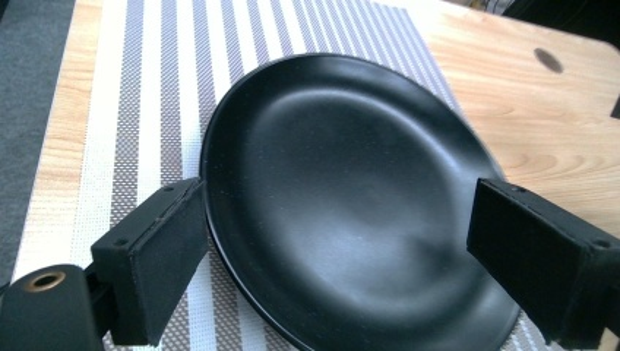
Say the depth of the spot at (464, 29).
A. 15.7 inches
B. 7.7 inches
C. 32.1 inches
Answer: A
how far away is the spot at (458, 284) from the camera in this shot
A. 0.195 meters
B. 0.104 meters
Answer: A
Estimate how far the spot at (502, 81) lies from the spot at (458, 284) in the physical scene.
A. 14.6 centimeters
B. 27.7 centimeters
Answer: B
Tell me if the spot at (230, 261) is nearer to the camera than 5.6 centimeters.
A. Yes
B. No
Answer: B
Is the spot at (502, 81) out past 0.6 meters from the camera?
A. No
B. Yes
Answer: A
